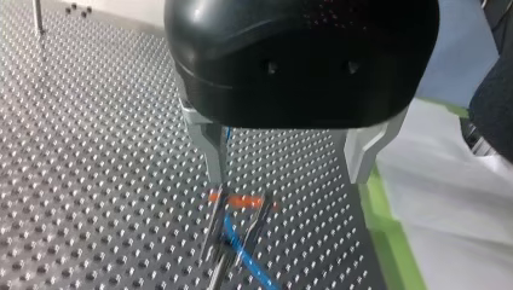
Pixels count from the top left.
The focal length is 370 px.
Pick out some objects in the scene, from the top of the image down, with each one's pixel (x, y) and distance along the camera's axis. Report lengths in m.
1. green tape: [460, 111]; 0.882 m
2. white paper sheet: [455, 212]; 0.552 m
3. green tape: [397, 264]; 0.429 m

